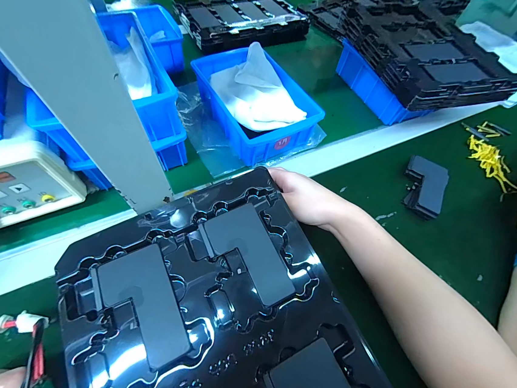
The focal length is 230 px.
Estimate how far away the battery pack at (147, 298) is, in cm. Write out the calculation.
Opposite edges: (119, 257), (157, 370)
Actual size ≈ 9.9 cm
Size in pixels = sqrt((157 - 119)^2 + (370 - 257)^2) = 119 px
Distance from the camera = focal length * actual size / size in pixels = 230 * 9.9 / 119 = 19.1 cm
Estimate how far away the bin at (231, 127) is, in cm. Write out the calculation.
Opposite edges: (221, 52), (285, 153)
Actual size ≈ 20.0 cm
Size in pixels = sqrt((285 - 221)^2 + (153 - 52)^2) = 120 px
Distance from the camera = focal length * actual size / size in pixels = 230 * 20.0 / 120 = 38.3 cm
